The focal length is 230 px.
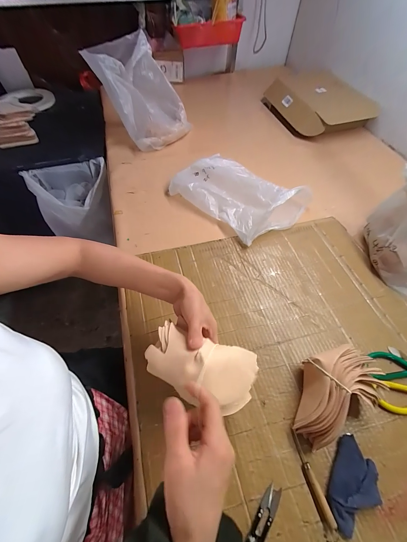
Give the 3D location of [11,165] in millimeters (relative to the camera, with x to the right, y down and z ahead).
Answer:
(-654, -361, 799)

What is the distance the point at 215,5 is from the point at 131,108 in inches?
24.07

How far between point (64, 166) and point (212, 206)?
0.57m

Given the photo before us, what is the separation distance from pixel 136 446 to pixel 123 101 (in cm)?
92.6

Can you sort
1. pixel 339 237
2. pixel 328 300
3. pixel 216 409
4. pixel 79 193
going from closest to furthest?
pixel 216 409 → pixel 328 300 → pixel 339 237 → pixel 79 193

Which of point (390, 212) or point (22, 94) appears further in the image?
point (22, 94)

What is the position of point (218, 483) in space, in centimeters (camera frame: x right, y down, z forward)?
(1.4, 20.1, 22.2)

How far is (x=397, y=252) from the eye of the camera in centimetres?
52.0

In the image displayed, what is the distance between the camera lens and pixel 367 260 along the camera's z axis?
1.937 ft

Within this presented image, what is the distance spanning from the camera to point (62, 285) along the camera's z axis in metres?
1.26

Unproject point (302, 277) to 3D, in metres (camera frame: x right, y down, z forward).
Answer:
(0.236, 0.015, 0.560)

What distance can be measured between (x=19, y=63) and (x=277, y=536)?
180.3 centimetres

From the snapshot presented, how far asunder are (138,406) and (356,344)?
1.427ft

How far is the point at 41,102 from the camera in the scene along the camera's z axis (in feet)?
3.55

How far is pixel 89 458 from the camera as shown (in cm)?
30.8

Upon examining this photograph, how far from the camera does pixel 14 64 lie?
1.08m

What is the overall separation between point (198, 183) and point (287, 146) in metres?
0.53

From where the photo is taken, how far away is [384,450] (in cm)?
37.8

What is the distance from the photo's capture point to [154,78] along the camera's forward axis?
790 millimetres

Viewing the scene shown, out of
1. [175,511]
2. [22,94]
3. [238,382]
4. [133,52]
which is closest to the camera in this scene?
[175,511]

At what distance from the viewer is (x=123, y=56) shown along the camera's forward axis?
2.464 feet

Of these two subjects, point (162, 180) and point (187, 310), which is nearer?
point (187, 310)

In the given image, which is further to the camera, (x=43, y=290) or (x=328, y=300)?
(x=43, y=290)
